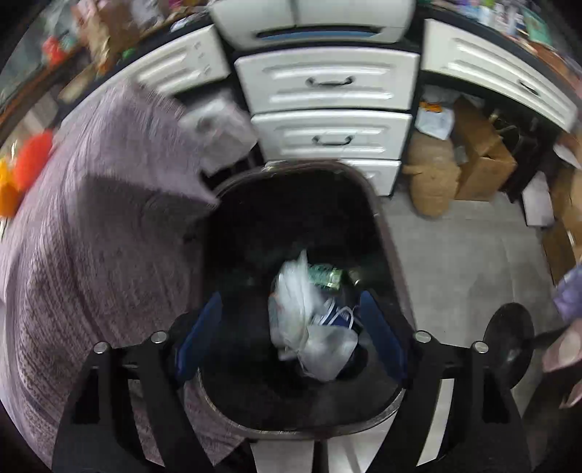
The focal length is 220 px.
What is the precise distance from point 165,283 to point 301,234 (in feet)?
0.857

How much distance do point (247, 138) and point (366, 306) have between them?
59.7 centimetres

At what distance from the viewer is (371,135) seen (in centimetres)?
55.8

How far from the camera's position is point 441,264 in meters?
0.690

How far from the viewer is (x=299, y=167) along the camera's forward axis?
0.894 ft

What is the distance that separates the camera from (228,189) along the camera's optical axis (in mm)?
274

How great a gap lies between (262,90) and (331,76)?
17.4 centimetres

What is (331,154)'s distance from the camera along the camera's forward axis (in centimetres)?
63.7

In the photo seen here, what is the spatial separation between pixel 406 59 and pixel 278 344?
0.690 meters

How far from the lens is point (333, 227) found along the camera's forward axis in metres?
0.360

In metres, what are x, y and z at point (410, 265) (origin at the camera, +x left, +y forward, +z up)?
(-0.420, 0.710, -0.107)

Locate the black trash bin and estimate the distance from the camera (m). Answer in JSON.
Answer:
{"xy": [386, 233], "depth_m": 0.210}

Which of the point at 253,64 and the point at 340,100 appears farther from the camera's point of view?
the point at 340,100

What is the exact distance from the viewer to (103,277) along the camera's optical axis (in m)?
0.100

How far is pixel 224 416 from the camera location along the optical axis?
14.7 cm

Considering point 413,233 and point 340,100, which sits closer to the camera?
point 340,100

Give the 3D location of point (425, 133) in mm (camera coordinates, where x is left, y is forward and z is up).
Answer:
(-490, 655, 375)
